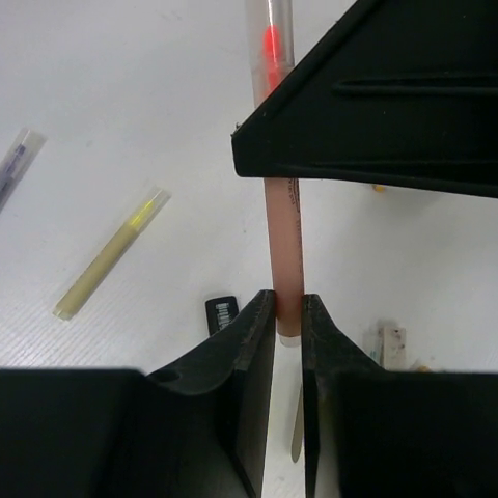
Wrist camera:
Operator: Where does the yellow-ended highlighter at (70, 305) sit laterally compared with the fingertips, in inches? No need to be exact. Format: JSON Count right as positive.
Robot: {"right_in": -6}
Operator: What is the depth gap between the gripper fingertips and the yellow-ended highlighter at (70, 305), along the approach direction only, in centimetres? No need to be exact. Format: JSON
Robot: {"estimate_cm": 7}
